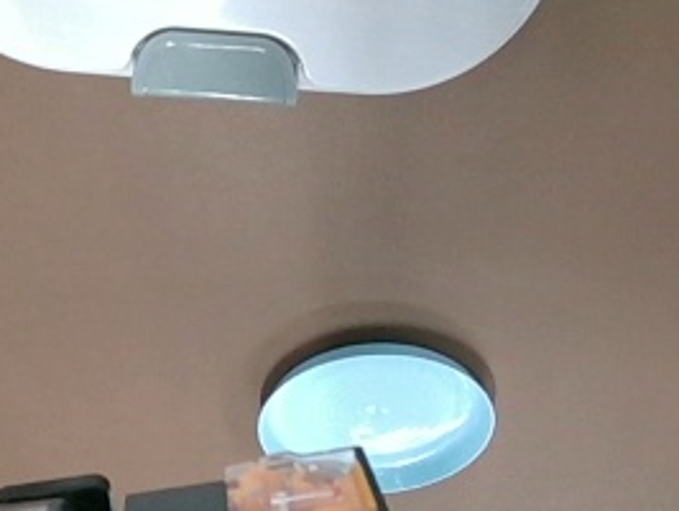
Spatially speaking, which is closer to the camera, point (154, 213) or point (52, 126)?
point (52, 126)

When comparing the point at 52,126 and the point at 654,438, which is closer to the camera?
the point at 52,126

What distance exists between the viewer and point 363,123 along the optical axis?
592 mm

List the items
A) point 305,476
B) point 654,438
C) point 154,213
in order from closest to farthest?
1. point 305,476
2. point 154,213
3. point 654,438

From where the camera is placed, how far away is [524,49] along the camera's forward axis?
1.844 ft

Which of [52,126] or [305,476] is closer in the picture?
[305,476]

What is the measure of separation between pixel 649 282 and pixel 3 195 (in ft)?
1.419

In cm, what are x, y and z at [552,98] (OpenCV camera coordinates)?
(12.0, -8.8, 58.6)

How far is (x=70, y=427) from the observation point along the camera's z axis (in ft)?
2.586

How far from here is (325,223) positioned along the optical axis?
643 millimetres

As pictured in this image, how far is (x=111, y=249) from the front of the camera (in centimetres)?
65.2

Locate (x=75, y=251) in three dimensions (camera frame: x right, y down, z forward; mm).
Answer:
(-178, -3, 652)

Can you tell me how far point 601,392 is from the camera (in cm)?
77.3

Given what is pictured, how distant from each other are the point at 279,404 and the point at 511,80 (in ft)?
1.021

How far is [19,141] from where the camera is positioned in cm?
58.8

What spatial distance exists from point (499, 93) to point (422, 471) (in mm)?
352

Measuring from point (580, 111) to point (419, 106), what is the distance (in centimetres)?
9.3

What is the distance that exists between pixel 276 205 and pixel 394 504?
36.5cm

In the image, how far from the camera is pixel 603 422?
0.800 m

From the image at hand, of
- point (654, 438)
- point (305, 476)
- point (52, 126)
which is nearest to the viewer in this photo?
point (305, 476)

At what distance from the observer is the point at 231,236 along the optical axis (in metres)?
0.649

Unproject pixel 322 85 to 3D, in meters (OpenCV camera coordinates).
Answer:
(-0.007, -0.065, 0.388)

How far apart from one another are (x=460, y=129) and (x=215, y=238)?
6.77 inches
